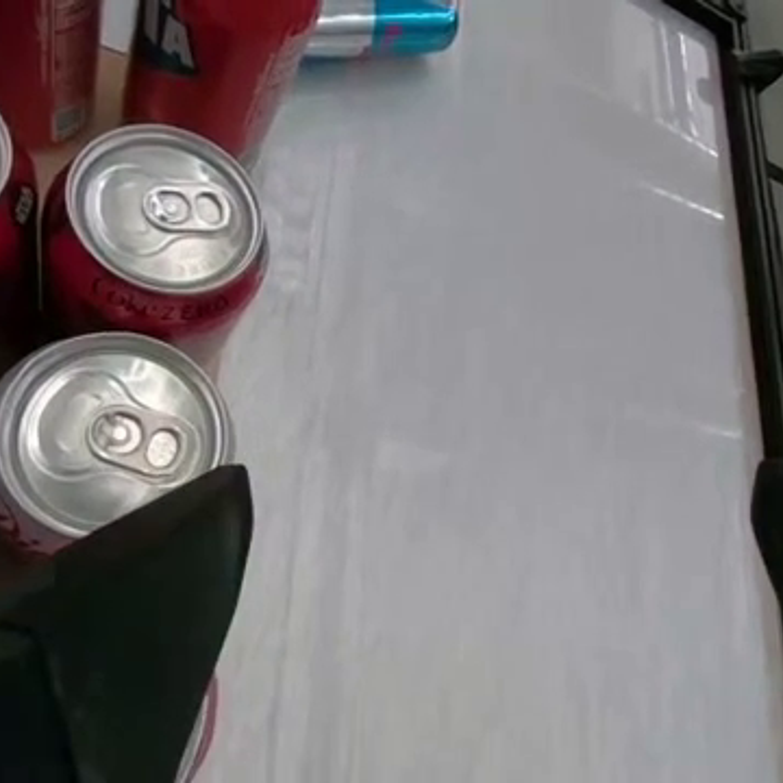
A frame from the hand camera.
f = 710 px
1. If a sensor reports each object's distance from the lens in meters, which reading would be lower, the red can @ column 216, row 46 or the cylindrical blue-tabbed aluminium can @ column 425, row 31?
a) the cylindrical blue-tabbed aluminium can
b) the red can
b)
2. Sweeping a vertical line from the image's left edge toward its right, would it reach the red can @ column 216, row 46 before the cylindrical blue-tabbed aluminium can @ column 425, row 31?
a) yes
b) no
a)
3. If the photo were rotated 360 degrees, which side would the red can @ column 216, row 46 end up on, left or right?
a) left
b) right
a)
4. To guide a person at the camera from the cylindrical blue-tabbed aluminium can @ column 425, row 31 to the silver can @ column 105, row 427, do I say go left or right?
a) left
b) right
a)
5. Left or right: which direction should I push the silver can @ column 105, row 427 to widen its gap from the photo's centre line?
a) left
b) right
a)
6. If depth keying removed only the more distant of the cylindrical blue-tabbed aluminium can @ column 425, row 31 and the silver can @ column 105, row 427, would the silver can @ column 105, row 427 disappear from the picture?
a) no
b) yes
a)
